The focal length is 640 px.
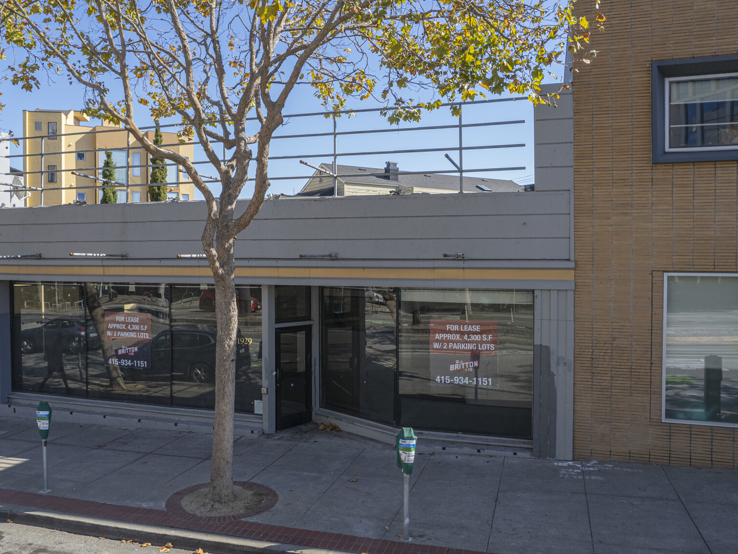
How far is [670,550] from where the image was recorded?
285 inches

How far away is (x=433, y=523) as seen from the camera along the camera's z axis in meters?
7.95

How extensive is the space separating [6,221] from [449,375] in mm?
10013

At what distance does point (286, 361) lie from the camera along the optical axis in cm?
1222

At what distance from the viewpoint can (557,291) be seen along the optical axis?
10.4 metres

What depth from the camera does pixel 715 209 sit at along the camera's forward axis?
9.96 metres

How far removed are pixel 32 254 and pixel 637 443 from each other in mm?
12131

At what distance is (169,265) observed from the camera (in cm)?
1230

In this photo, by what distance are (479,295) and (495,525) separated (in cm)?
397

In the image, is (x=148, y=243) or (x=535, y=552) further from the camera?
(x=148, y=243)

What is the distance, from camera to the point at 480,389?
35.8 feet

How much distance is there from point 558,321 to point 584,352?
25.3 inches

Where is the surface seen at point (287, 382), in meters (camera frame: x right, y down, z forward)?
(-1.56, 2.02, 12.25)

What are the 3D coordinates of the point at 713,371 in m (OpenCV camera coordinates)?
(5.19, 1.42, 10.11)

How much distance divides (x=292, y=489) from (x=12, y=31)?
8.22m

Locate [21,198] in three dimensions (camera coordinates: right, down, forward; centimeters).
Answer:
(-792, -178, 1415)

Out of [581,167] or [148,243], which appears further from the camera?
[148,243]

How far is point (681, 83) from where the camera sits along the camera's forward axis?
10261mm

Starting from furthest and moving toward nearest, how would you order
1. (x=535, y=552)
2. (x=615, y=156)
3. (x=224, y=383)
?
(x=615, y=156) → (x=224, y=383) → (x=535, y=552)

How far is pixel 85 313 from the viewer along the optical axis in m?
13.3

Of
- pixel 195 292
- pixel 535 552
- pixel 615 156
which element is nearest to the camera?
pixel 535 552

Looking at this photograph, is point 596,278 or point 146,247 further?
point 146,247

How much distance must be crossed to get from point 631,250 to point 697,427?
9.30ft
